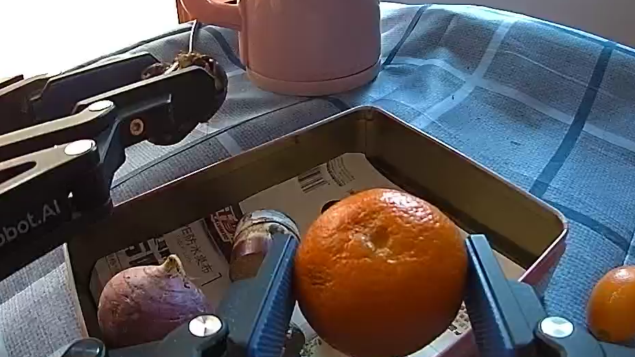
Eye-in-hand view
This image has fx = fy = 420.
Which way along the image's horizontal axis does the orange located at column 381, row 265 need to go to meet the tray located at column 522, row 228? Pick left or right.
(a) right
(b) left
a
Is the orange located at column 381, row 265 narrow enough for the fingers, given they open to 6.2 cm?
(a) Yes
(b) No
a
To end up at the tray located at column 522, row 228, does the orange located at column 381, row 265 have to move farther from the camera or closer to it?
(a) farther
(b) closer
a
